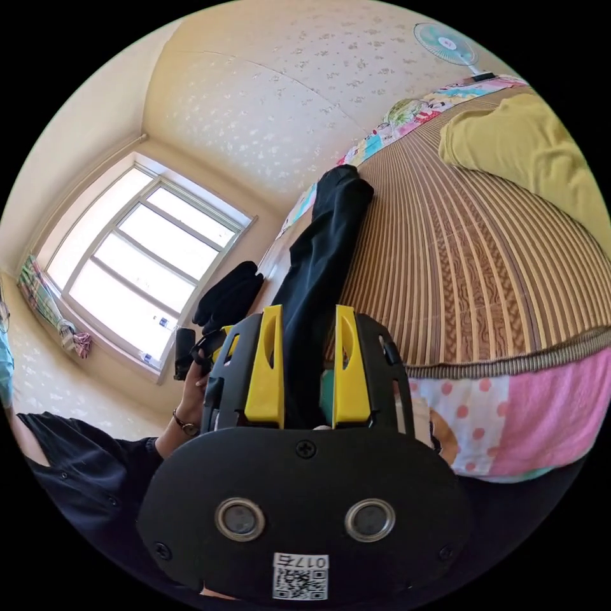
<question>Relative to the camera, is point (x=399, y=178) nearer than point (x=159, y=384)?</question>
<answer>yes</answer>
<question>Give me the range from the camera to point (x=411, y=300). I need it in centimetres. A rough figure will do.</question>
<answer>17 centimetres</answer>
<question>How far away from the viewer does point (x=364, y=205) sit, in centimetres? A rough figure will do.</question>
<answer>35 centimetres</answer>
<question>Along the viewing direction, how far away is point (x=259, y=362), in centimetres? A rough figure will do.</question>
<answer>8 centimetres</answer>
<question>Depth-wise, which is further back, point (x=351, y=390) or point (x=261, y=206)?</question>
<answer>point (x=261, y=206)</answer>
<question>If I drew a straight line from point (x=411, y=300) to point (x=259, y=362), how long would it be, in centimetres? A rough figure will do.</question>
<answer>17 centimetres</answer>
